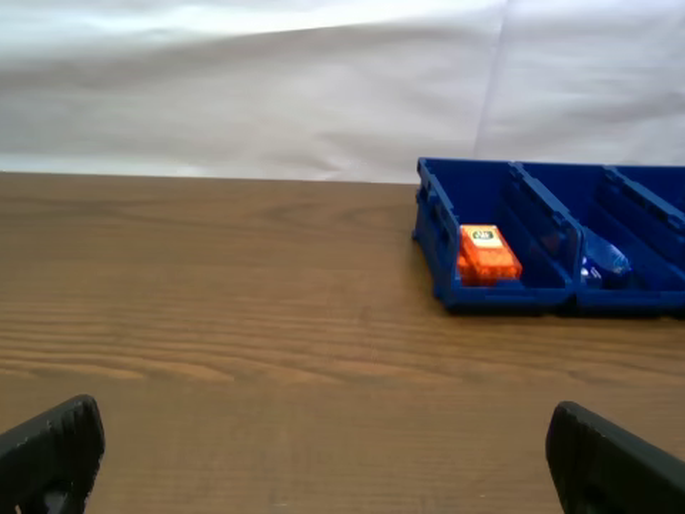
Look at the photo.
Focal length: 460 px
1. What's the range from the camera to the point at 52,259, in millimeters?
Maybe 416 millimeters.
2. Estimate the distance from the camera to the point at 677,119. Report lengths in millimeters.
About 576 millimeters.
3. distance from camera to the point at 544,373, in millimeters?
I'd say 341 millimeters.
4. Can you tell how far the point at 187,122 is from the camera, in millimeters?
544 millimeters.
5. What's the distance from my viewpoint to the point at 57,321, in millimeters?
Its depth is about 345 millimeters.
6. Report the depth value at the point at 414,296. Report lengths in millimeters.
Its depth is about 409 millimeters.
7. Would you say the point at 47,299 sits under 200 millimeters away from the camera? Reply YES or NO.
NO
